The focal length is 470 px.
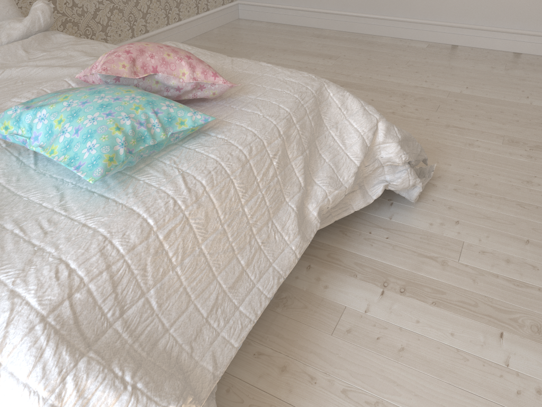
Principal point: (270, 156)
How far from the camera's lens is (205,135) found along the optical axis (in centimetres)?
116

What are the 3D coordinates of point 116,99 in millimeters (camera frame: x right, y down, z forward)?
(-343, -127, 1038)

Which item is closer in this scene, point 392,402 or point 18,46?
point 392,402

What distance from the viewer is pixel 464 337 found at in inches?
48.6

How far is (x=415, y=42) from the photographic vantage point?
139 inches

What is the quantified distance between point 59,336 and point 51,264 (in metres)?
0.12

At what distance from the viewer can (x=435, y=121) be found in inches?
93.1

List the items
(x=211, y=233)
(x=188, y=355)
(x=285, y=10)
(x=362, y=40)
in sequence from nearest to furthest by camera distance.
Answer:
(x=188, y=355)
(x=211, y=233)
(x=362, y=40)
(x=285, y=10)

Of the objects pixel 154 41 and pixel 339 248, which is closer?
pixel 339 248

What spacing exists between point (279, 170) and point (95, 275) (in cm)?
57

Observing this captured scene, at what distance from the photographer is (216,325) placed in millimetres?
935

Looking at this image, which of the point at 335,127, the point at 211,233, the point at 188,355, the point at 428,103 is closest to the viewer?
the point at 188,355

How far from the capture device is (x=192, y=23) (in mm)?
3691

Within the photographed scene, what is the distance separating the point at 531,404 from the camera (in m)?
1.07

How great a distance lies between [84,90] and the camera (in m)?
1.07

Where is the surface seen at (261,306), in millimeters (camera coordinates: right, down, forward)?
(-21, 331, 1035)

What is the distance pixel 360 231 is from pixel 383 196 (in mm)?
245

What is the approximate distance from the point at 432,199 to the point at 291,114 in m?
0.77

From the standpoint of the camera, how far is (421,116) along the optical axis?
2.41 m

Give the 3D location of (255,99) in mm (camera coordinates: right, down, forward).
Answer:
(-44, -163, 1347)

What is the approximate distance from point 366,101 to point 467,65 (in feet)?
3.14

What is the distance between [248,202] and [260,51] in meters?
2.44

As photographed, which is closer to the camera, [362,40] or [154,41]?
[154,41]
